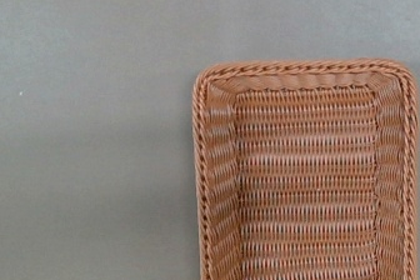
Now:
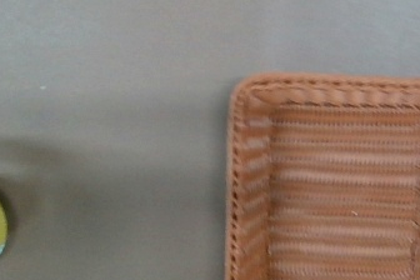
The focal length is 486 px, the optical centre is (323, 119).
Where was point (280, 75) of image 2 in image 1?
[236, 64]
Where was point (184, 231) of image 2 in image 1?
[161, 218]
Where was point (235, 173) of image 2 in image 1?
[202, 158]
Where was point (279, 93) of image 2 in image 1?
[237, 81]
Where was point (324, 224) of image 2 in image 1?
[290, 201]
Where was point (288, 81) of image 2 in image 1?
[243, 69]
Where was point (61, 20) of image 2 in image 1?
[33, 29]
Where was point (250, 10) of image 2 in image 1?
[207, 8]
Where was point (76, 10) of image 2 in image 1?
[46, 19]
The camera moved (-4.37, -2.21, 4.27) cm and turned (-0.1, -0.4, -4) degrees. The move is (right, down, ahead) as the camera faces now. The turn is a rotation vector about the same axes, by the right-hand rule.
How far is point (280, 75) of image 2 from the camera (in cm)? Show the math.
Match in image 1: (236, 64)
Lens distortion: small
Without the rotation = (236, 64) rotated by (0.1, 0.4, 4) degrees = (244, 57)
Parallax in x = 244 - 280 = -36 px
Pixels from centre = 244 - 323 = -79 px
Depth = (focal length * move right - pixels from centre * move ahead) / parallax = (486 * (-4.37) - (-79) * 4.27) / (-36) = (-2123.82 - (-337.33)) / (-36) = -1786.49 / (-36) = 49.6 cm
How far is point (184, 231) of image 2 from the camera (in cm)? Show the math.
Match in image 1: (161, 218)
Lens distortion: small
Without the rotation = (161, 218) rotated by (0.1, 0.4, 4) degrees = (158, 205)
Parallax in x = 158 - 184 = -26 px
Pixels from centre = 158 - 323 = -165 px
Depth = (focal length * move right - pixels from centre * move ahead) / parallax = (486 * (-4.37) - (-165) * 4.27) / (-26) = (-2123.82 - (-704.55)) / (-26) = -1419.27 / (-26) = 54.6 cm
